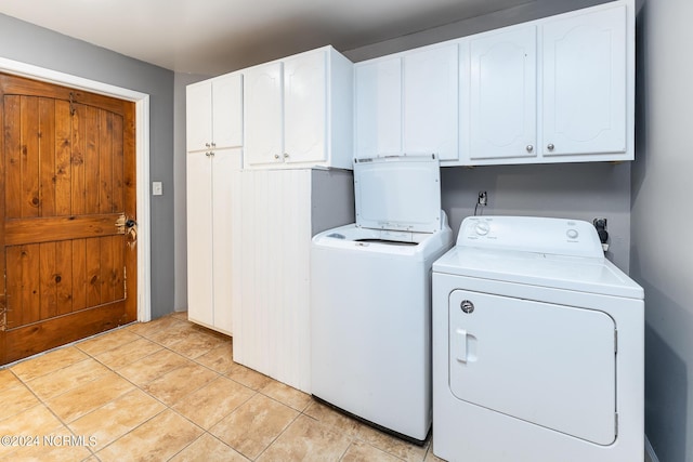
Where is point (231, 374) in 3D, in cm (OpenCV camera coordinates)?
(-76, 95, 212)

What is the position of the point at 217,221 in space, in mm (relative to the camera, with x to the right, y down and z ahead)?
(-1003, -76, 2496)

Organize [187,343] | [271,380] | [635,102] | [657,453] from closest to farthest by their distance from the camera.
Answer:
[657,453]
[635,102]
[271,380]
[187,343]

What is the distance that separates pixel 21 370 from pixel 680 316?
3606mm

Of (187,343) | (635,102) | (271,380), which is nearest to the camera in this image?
(635,102)

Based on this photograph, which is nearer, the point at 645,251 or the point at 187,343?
the point at 645,251

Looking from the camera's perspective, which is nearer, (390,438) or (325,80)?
(390,438)

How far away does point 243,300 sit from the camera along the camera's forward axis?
2.19m

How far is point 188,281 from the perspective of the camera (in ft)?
8.86

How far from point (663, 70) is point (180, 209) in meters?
3.50

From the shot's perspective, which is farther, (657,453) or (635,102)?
(635,102)

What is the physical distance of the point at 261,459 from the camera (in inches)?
56.9

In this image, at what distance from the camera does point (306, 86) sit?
2.00 metres

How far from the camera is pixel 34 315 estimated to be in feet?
7.72

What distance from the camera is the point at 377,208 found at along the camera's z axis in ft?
6.99

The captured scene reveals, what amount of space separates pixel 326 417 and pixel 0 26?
3141 millimetres

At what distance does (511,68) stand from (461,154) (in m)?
0.49

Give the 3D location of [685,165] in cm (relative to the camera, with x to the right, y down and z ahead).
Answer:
(125, -24, 118)

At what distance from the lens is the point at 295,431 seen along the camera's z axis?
5.31 feet

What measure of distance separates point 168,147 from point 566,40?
3.15m

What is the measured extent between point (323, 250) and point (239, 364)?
1140 mm

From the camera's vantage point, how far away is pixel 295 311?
196cm

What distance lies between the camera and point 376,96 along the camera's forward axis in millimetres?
2090
